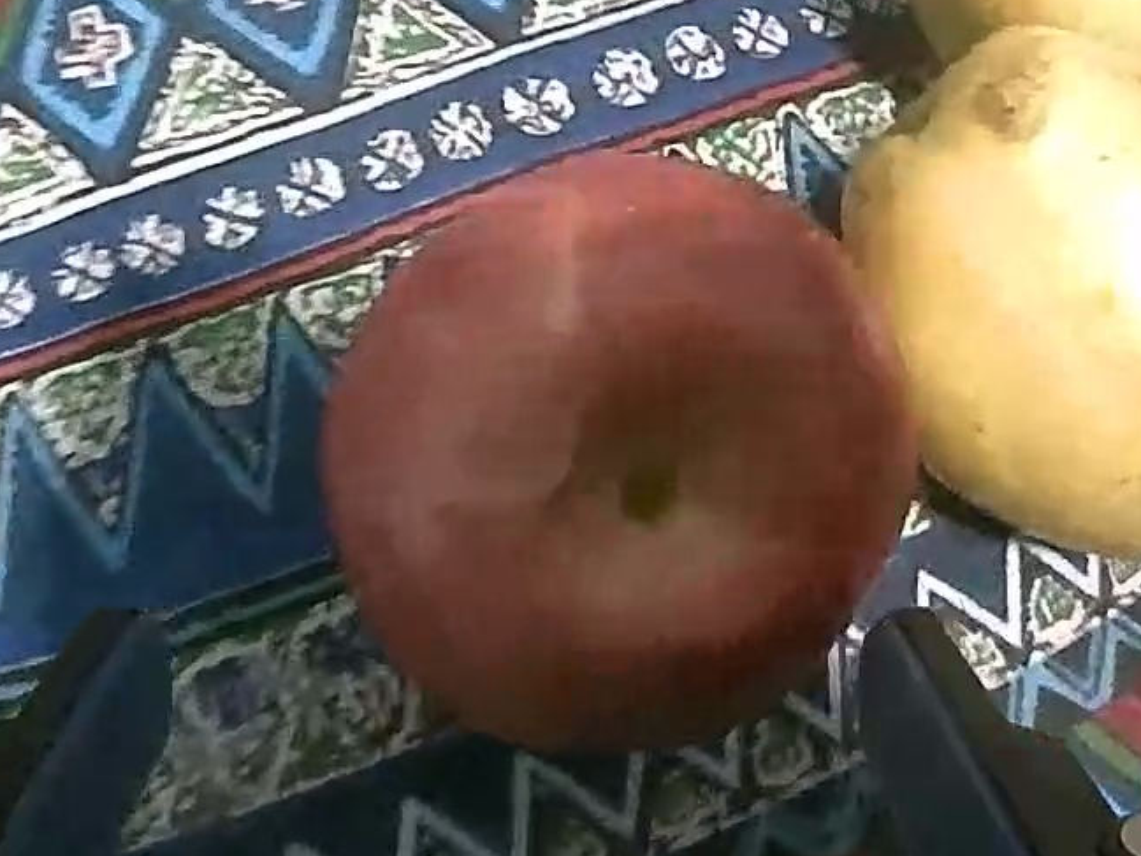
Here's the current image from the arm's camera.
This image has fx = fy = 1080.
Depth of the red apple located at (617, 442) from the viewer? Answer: That's 10.9 centimetres.
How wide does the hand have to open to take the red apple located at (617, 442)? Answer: 6.5 centimetres, roughly.
